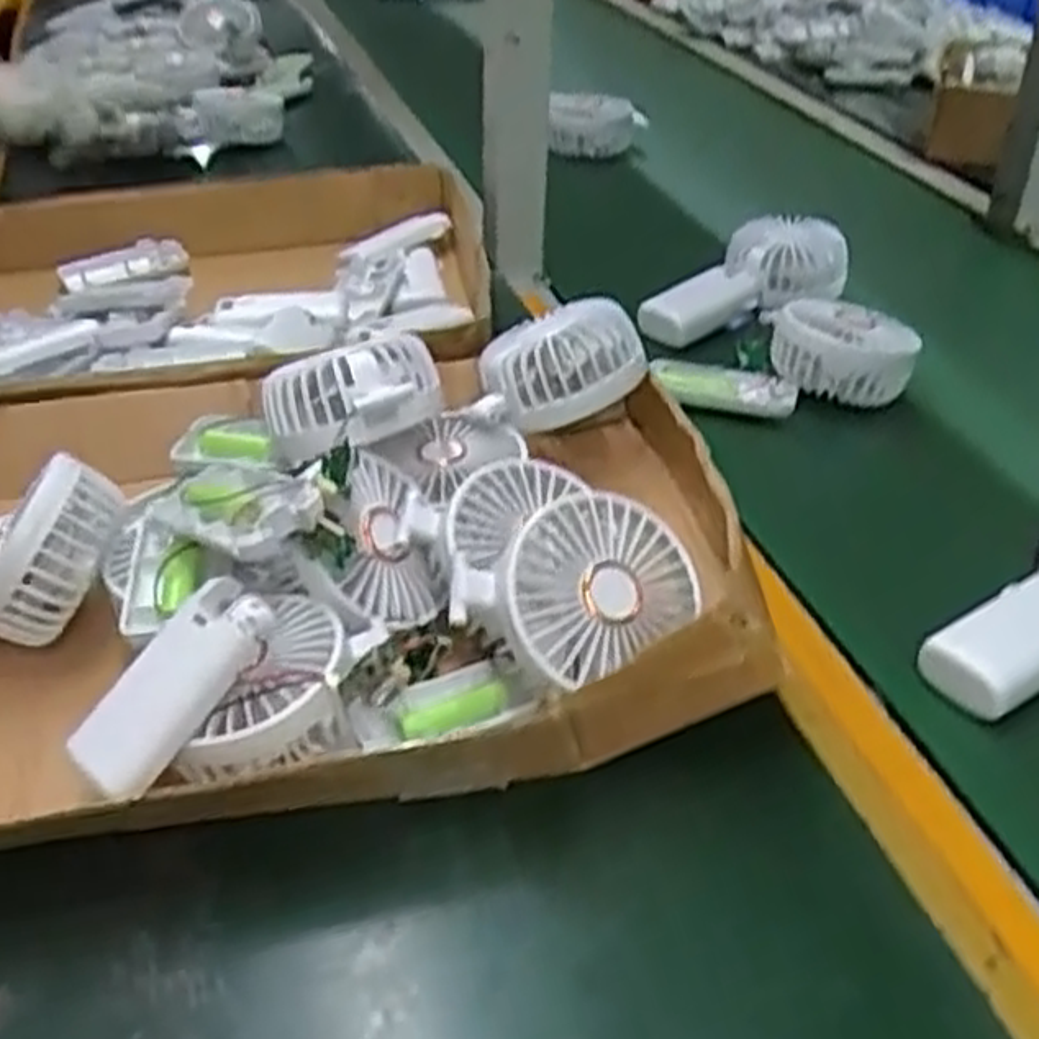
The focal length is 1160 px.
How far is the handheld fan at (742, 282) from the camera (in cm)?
81.7
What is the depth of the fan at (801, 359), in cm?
72.7
